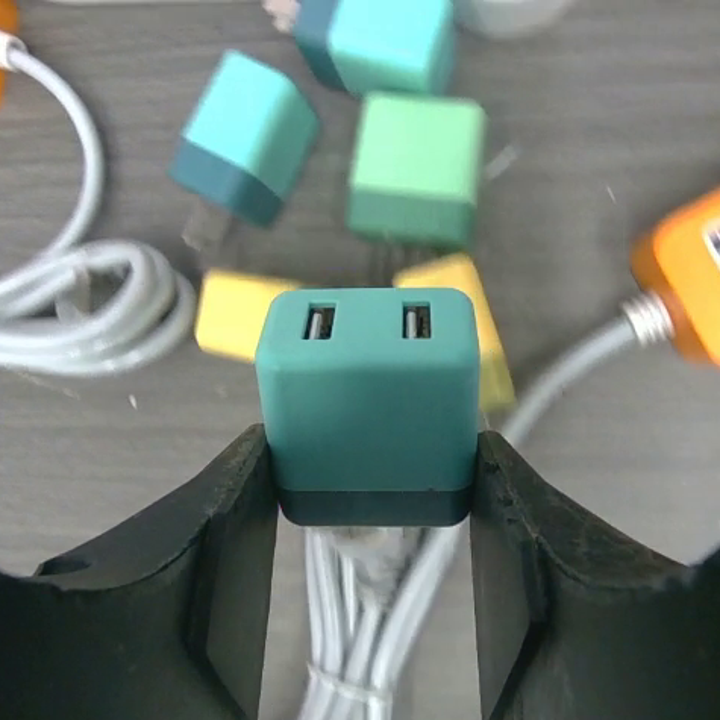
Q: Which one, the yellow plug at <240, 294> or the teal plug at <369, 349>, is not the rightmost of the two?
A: The yellow plug.
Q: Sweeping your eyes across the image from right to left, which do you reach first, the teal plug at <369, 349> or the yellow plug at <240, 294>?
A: The teal plug.
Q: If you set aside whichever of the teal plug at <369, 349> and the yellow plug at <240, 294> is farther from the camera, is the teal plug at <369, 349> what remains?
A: Yes.
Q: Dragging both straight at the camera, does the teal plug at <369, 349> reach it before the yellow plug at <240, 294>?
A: Yes.
